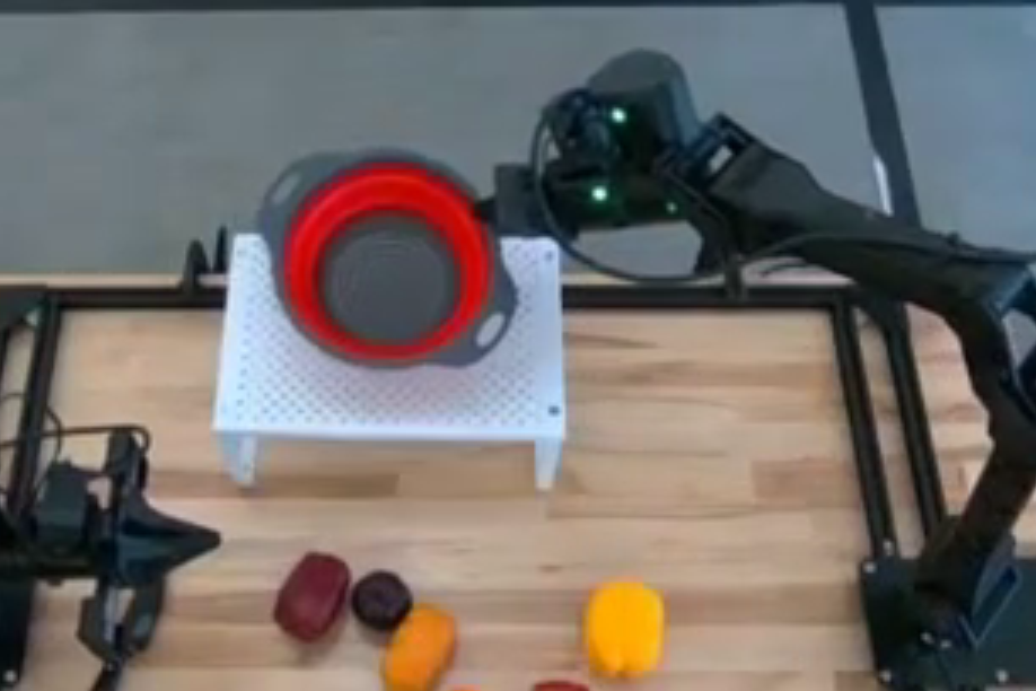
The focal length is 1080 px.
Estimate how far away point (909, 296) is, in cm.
72.9
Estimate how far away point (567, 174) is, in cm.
88.1
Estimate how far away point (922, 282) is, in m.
0.71
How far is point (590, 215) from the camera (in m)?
0.88
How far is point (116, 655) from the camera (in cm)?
82.7
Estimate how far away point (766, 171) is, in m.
0.78
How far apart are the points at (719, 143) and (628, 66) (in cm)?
9.0
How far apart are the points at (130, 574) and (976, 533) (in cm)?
66.6
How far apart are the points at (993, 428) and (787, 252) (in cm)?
18.6
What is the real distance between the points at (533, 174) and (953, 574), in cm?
47.7
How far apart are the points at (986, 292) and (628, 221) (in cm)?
28.0
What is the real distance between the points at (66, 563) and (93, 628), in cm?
6.5
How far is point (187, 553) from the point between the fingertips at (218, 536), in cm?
2.7
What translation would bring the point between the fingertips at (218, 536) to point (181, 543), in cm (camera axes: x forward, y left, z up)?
-1.1, 2.7, -0.4
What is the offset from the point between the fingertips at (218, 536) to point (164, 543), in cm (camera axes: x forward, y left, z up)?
-1.3, 4.0, -0.4
